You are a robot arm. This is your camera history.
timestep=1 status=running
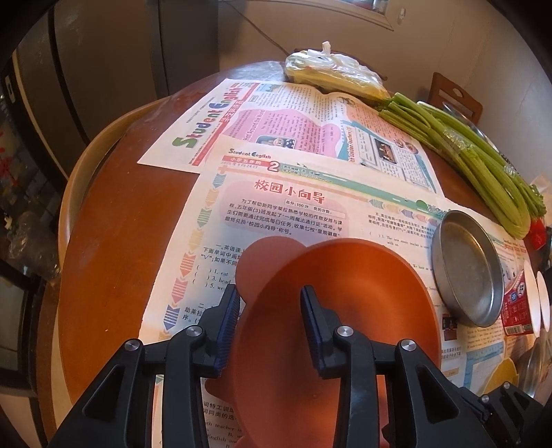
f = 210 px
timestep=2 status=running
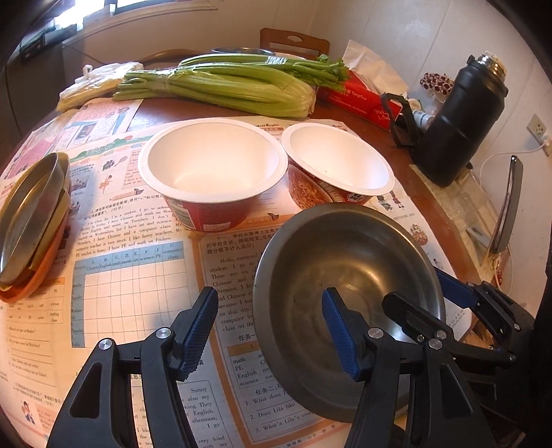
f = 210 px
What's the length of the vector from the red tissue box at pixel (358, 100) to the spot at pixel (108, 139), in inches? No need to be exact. ~18 in
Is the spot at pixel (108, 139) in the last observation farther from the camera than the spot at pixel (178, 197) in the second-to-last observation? yes
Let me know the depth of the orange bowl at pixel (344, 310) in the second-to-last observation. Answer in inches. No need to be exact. ~5 in
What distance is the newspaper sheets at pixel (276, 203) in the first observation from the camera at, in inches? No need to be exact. ~7 in
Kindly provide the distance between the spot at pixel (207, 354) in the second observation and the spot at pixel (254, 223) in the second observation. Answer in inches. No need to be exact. ~4 in
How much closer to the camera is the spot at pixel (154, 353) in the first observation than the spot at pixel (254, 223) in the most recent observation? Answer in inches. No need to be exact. 4 in
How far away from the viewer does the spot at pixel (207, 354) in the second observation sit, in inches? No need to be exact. ~5 in
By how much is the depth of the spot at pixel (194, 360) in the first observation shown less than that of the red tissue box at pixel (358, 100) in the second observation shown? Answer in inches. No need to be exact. 11 in
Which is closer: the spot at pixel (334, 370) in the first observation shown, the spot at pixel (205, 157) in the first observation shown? the spot at pixel (334, 370) in the first observation shown
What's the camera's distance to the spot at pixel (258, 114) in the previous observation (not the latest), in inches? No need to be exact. ~10 in
